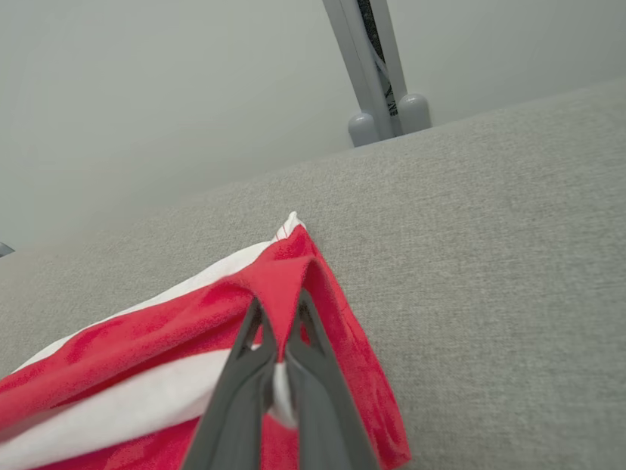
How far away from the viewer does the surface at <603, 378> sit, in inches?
Maybe 5.1 in.
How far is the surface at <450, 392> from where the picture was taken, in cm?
About 14.5 cm.
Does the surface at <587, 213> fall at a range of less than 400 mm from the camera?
Yes.
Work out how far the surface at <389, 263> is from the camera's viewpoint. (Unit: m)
It's roughly 0.200 m from the lens.
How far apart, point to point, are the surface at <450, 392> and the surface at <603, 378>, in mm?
roughly 49 mm
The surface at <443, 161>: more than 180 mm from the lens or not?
Yes.
